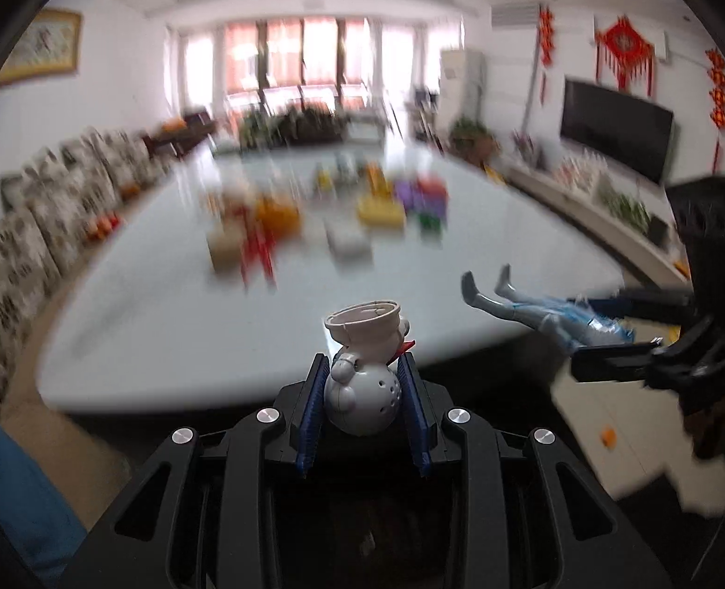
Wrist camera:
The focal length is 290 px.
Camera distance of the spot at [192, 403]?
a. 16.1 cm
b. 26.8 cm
a
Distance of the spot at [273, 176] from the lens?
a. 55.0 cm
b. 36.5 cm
a
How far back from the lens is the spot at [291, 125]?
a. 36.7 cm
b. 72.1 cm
b
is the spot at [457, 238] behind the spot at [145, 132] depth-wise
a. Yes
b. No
b
